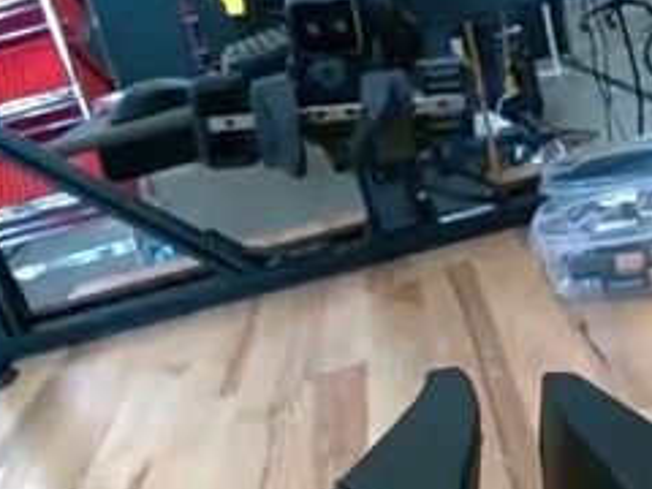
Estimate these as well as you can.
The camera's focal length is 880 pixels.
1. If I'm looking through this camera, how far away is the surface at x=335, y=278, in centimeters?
76.1cm.
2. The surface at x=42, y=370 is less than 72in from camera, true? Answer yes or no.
Yes.
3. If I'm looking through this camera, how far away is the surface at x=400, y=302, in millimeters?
662mm.
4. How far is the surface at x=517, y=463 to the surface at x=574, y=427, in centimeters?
35.7cm.
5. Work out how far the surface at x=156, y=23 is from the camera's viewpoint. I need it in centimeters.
349.1cm.
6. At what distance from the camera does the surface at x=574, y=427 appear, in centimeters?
8.7cm.
